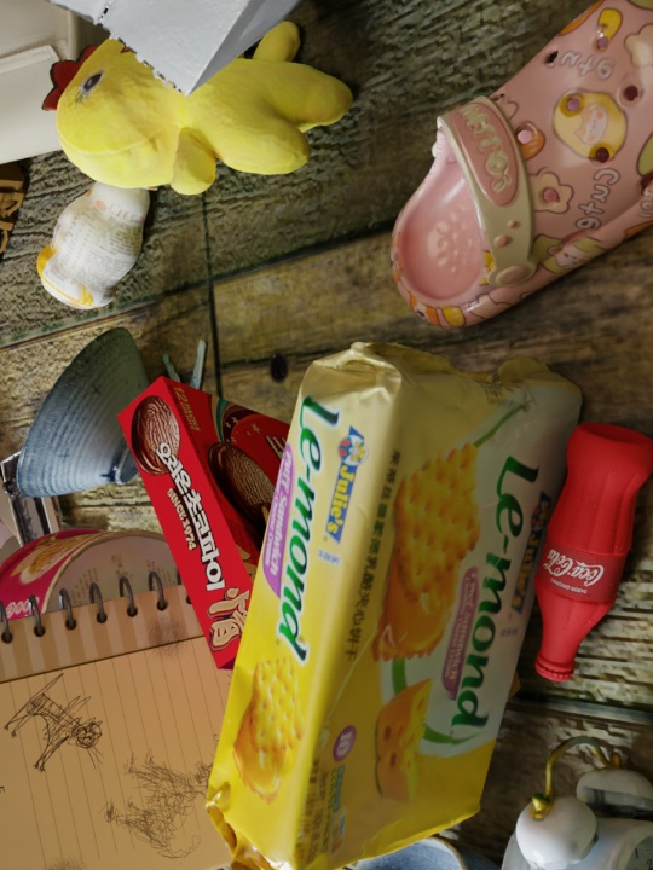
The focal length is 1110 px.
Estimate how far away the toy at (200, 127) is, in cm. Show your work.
Endpoints: (56, 127), (353, 97)
Physical size ≈ 18.0 cm
Apparent size = √((353 − 56)² + (127 − 97)²) = 299 px
Distance = focal length × physical size ÷ apparent size = 1110 × 18.0 ÷ 299 = 66.8 cm
